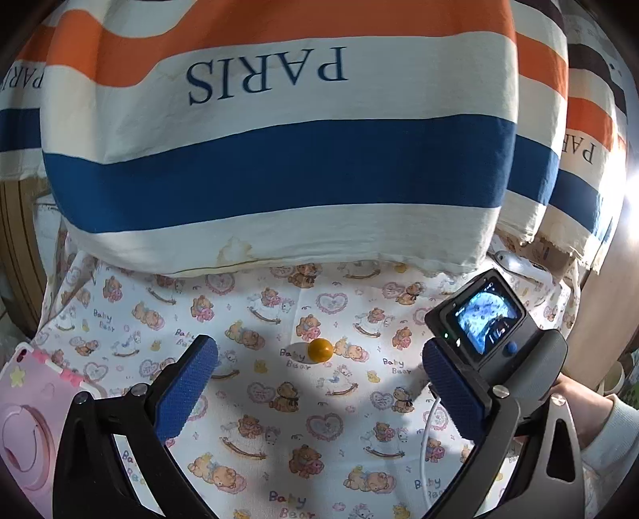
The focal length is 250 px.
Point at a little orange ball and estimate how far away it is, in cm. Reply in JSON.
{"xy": [320, 348], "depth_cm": 26.6}
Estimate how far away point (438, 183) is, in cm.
14.6
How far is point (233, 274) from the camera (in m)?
0.26
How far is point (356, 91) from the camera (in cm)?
14.4
